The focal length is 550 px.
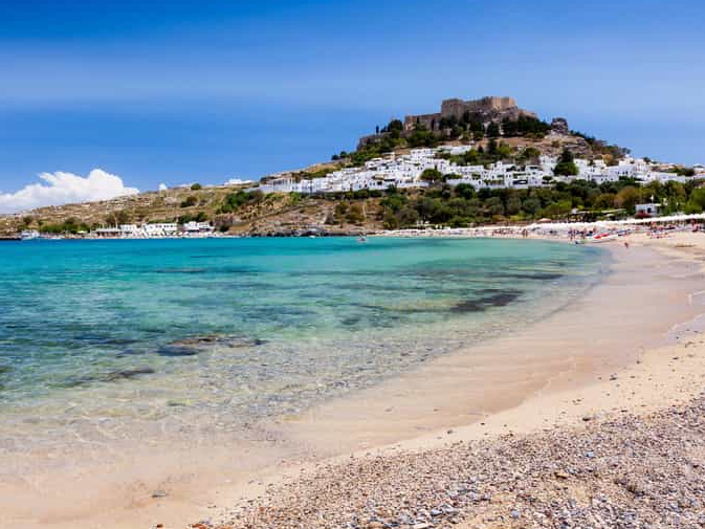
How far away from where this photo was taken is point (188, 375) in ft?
28.7

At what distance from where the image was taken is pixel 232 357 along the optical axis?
9971 mm

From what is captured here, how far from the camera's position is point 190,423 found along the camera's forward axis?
21.5 ft

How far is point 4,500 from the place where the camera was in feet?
15.3

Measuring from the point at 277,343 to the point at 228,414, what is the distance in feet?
14.2

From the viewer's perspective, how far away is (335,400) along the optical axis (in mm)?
7291

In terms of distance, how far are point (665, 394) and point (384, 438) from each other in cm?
332

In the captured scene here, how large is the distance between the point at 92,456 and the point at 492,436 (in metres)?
4.07

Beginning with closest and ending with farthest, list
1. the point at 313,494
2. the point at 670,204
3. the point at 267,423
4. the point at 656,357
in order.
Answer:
the point at 313,494 < the point at 267,423 < the point at 656,357 < the point at 670,204

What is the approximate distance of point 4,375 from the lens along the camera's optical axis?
350 inches

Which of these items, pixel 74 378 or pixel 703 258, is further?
pixel 703 258

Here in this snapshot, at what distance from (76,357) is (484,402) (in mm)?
7477

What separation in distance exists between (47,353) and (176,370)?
320 cm

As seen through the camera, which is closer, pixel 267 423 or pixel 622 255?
pixel 267 423

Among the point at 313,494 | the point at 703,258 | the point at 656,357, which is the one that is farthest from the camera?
the point at 703,258

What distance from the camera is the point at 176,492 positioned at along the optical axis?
471cm

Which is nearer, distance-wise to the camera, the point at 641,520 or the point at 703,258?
the point at 641,520

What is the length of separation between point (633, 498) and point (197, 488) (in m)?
3.44

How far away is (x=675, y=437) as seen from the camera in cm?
476

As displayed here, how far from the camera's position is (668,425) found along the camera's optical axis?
201 inches

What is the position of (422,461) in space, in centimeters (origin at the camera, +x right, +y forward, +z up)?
(62, 484, -174)

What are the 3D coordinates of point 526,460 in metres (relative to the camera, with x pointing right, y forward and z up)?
(1.44, 4.54, -1.62)

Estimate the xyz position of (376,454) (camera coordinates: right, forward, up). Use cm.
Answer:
(23, 530, -183)
